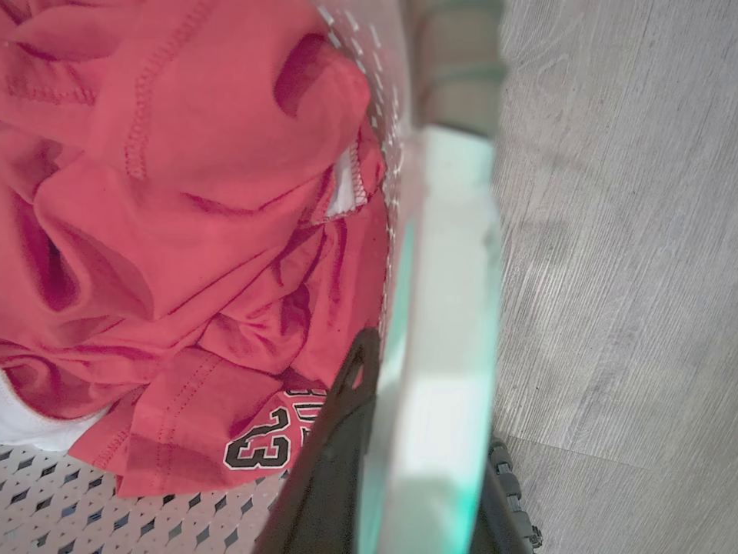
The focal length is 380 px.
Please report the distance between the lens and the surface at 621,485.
Depth: 45.7 cm.

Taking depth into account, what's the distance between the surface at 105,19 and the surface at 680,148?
Estimated: 51.5 cm.

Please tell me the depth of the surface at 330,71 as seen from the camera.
Estimated at 12.6 cm.

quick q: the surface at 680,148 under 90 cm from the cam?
yes

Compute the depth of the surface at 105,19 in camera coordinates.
That's 12.1 cm.

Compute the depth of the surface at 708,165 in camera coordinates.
39.5 cm.

